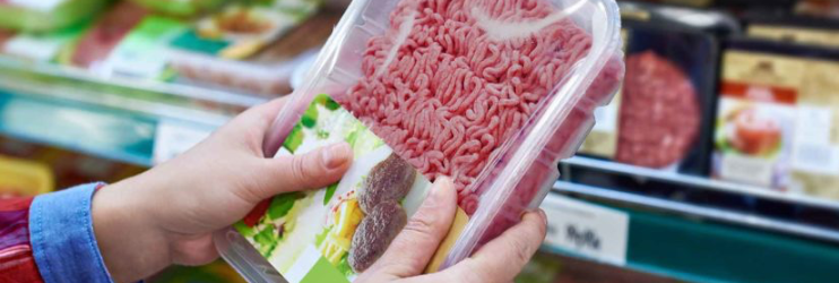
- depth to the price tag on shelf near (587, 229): 1.3 metres.
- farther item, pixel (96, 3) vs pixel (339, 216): Pixel (96, 3).
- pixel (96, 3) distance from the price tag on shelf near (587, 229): 0.7 metres.
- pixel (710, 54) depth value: 1.3 metres.
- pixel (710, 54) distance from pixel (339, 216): 0.4 metres.
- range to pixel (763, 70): 1.3 metres.
